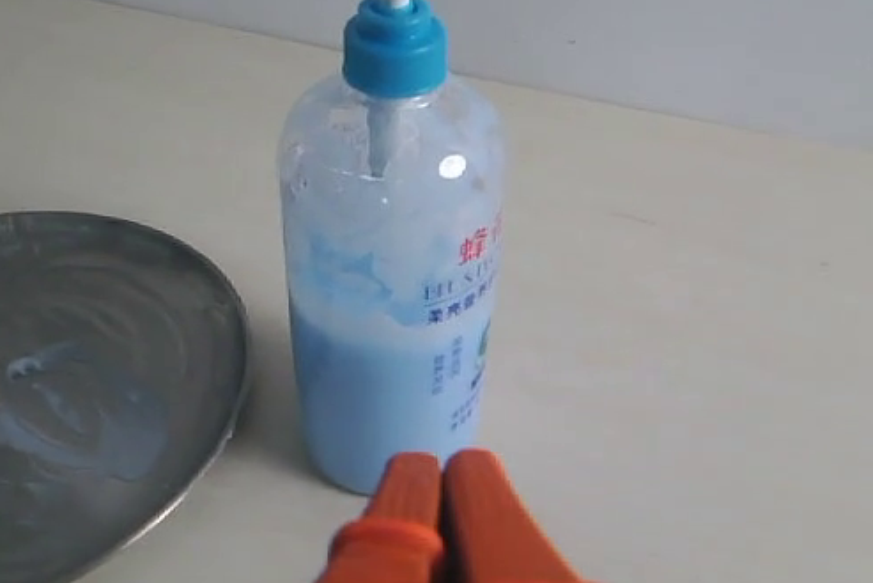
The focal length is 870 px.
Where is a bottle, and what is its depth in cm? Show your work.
Position in the image: (392, 149)
Opposite edges: (282, 189), (502, 189)
Span in the image = 502 - 282 = 220 px
True span: about 8.1 cm
Depth = focal length * true span / span in the image = 870 * 8.1 / 220 = 32.0 cm
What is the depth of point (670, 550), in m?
0.393
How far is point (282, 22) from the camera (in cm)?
73.0
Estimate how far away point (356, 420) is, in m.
0.372
